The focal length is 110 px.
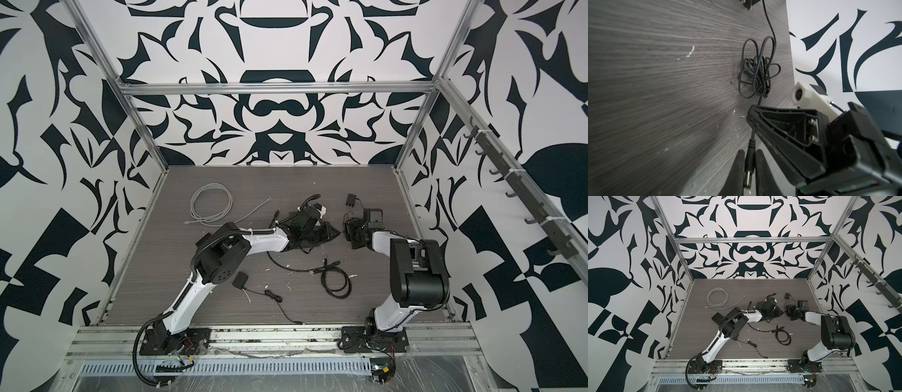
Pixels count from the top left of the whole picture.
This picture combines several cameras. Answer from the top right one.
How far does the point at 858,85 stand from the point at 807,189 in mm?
379

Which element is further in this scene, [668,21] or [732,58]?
[732,58]

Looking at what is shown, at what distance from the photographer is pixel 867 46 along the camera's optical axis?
0.989 ft

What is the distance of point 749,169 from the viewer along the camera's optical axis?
0.077m

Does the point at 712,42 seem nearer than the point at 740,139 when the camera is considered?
Yes

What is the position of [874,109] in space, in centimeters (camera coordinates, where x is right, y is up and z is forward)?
(37.1, -4.5, 32.1)

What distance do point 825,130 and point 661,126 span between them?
13.8 cm

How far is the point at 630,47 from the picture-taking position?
0.064m

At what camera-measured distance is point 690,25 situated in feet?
0.304

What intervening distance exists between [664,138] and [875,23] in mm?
485

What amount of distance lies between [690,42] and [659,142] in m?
0.075

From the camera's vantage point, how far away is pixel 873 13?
0.927 ft

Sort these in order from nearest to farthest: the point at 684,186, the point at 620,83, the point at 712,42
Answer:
the point at 620,83
the point at 684,186
the point at 712,42

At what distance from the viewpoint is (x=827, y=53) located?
0.356 meters

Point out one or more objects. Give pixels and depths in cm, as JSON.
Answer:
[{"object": "table", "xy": [655, 85], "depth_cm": 7.3}]

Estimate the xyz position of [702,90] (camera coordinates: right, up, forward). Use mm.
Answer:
(-42, 3, 99)

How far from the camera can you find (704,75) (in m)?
0.102

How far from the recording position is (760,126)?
4.34 inches
